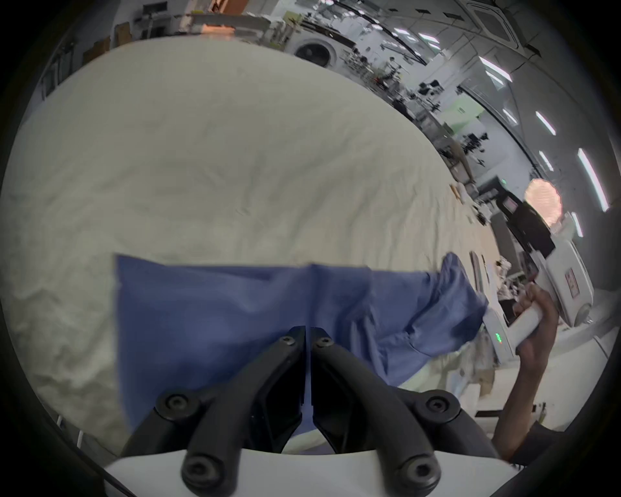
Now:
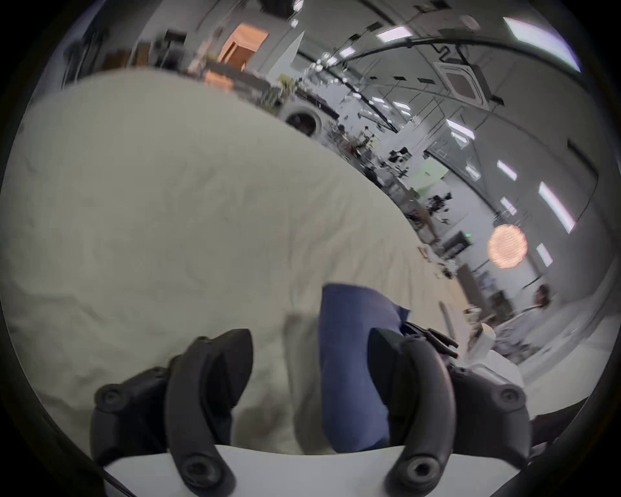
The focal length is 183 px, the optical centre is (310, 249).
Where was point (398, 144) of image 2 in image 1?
[428, 76]
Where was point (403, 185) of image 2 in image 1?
[435, 120]
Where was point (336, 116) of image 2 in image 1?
[351, 45]
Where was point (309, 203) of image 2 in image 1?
[295, 122]
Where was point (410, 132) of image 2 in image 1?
[441, 65]
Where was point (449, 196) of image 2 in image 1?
[485, 136]
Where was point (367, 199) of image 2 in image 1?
[387, 123]
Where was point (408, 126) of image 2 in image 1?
[438, 59]
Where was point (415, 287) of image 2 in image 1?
[443, 230]
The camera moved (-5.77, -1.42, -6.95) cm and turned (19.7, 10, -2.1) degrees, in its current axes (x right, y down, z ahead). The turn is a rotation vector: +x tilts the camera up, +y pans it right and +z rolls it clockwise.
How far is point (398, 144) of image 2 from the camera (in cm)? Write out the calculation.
Same point in image 1: (428, 76)
Lens distortion: too large to triangulate
Depth ≈ 584.1 cm
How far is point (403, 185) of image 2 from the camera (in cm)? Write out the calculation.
Same point in image 1: (435, 120)
Lens distortion: too large to triangulate
Depth ≈ 464.9 cm
